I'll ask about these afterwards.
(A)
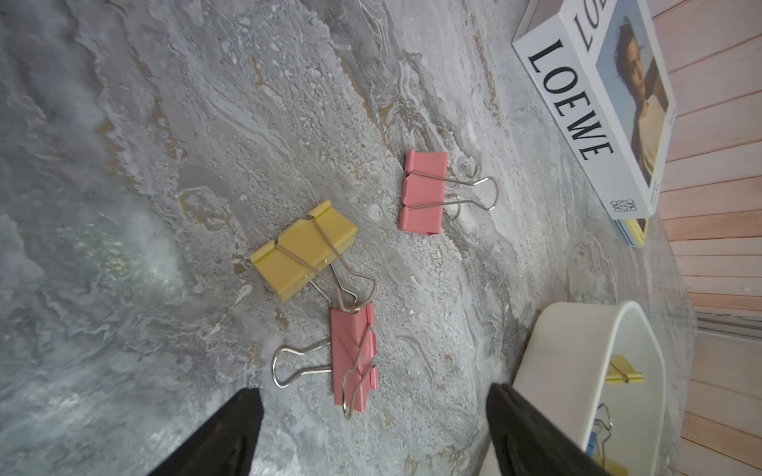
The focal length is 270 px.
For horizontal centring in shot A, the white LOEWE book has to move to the left.
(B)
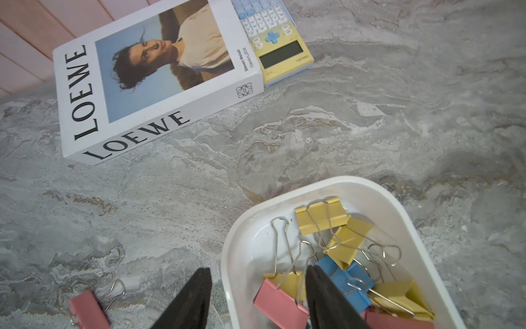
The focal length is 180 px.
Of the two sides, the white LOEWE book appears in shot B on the left.
